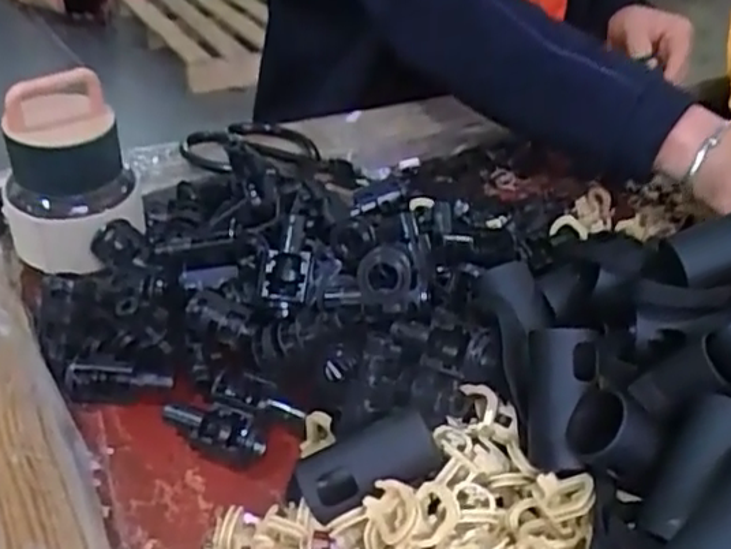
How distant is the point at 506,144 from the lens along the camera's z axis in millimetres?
683

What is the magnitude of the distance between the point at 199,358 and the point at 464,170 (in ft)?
1.014

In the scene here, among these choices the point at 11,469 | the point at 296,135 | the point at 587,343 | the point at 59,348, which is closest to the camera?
the point at 587,343

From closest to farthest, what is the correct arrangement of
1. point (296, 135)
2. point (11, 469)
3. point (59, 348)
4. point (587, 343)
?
point (587, 343), point (11, 469), point (59, 348), point (296, 135)

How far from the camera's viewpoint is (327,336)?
0.397 metres

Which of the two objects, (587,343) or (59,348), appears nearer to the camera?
(587,343)

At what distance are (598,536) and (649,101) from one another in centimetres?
48.0

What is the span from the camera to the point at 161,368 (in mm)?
431

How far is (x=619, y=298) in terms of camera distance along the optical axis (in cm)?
37.5

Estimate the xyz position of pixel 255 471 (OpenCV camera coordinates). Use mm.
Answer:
(-54, 97, 393)

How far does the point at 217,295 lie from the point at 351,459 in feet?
0.440

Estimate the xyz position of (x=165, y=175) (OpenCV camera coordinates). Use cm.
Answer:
(-14.7, -7.3, 59.2)

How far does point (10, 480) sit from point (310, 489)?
0.448 ft

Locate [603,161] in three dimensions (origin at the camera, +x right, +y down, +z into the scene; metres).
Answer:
(0.219, -0.104, 0.713)

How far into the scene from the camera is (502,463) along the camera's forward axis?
14.49 inches

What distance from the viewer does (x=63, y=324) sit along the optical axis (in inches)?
16.95

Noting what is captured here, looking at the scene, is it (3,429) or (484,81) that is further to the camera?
(484,81)

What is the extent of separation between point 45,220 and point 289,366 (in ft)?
0.584

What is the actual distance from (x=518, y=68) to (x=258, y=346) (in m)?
0.351

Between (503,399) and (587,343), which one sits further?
(503,399)

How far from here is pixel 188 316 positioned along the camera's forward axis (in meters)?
0.434

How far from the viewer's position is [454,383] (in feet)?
1.210

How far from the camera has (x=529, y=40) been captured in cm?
60.3
